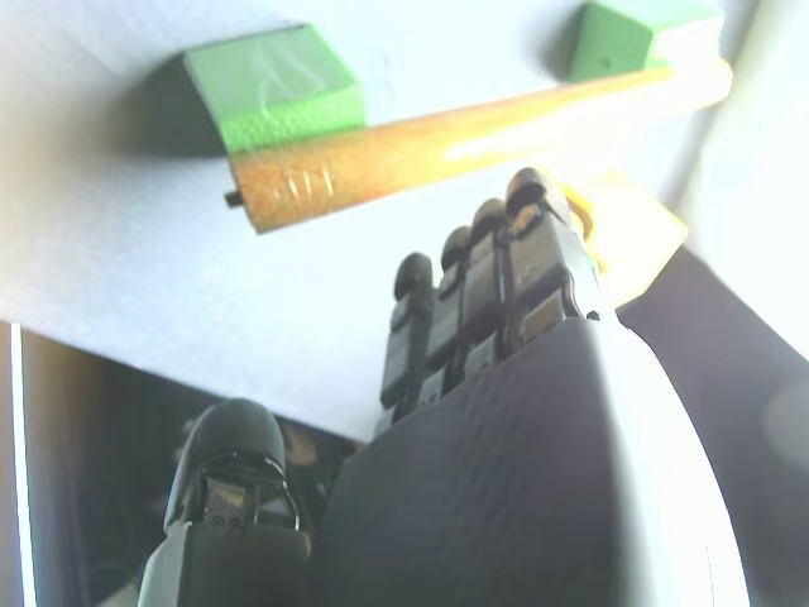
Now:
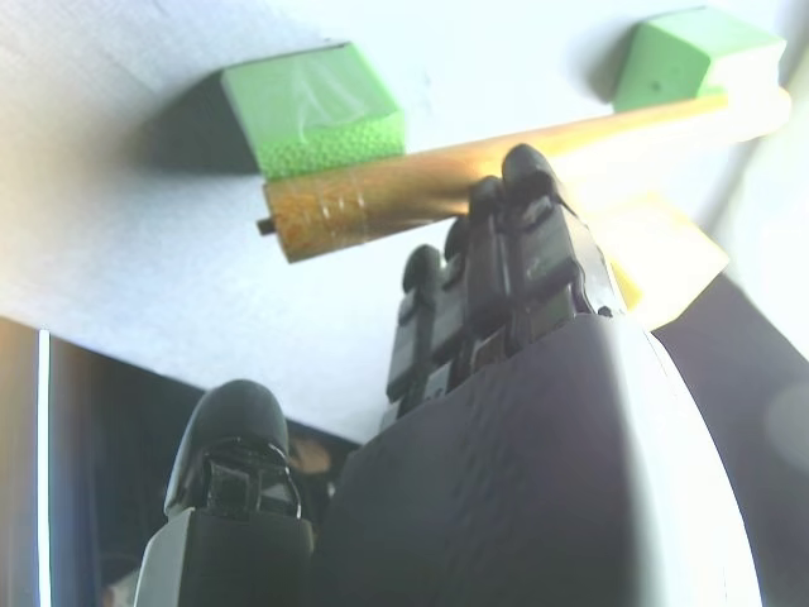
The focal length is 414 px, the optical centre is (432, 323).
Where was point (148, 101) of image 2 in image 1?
[113, 86]
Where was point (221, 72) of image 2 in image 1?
[183, 54]
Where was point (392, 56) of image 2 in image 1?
[351, 37]
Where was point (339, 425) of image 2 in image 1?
[322, 417]
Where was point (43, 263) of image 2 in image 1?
[13, 253]
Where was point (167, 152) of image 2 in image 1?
[134, 136]
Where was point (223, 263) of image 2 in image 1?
[195, 249]
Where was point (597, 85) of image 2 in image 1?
[550, 63]
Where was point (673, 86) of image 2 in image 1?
[621, 61]
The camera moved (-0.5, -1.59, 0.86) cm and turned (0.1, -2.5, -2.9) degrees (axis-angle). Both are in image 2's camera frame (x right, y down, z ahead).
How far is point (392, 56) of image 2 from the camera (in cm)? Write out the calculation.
In image 1: (351, 37)
Lens distortion: small
Without the rotation = (351, 37) rotated by (-0.1, 2.5, 2.9) degrees = (384, 37)
Disparity in y = 37 - 56 = -19 px
Pixels from centre = 37 - 323 = -286 px
Depth = (focal length · move down - pixels from centre · move ahead) / disparity = (414 · (-1.59) - (-286) · 0.86) / (-19) = (-658.26 - (-245.96)) / (-19) = -412.3 / (-19) = 21.7 cm
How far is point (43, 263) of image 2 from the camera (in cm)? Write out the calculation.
In image 1: (13, 253)
Lens distortion: too large to triangulate
Depth by eye ≈ 21.1 cm
